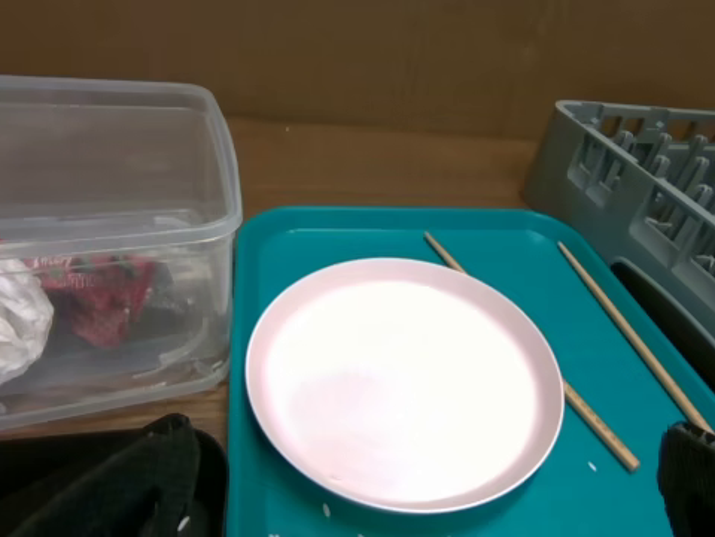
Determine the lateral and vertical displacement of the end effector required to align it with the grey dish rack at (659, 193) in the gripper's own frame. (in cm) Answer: right by 17.8, then down by 3.9
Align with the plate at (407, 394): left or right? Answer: left
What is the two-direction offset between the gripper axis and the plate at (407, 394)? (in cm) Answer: left by 1.3, then down by 12.0
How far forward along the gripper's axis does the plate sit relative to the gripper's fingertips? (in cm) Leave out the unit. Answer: 15.4
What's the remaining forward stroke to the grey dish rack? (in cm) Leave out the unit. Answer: 29.2
